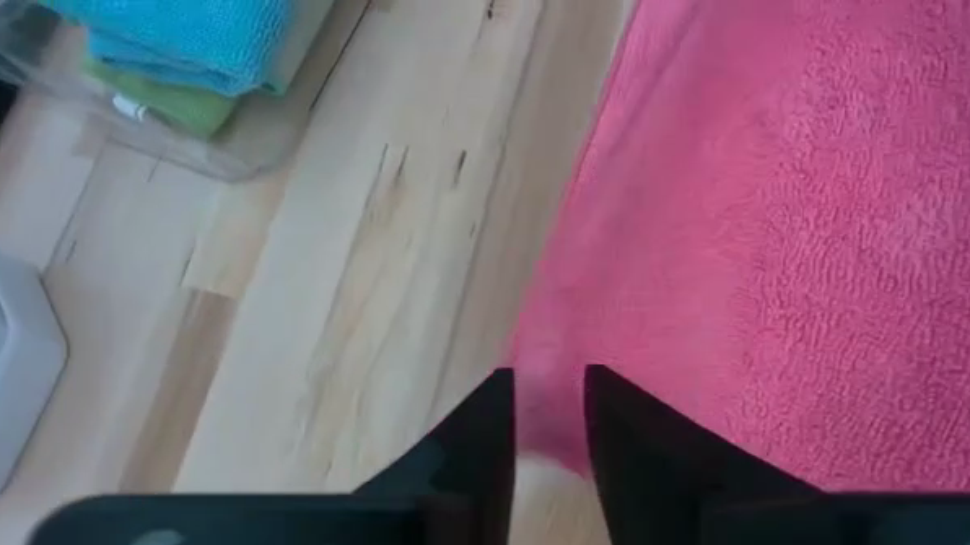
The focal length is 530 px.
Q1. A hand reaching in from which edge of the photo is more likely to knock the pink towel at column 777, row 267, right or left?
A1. right

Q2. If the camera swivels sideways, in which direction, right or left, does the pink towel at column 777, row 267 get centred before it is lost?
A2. right

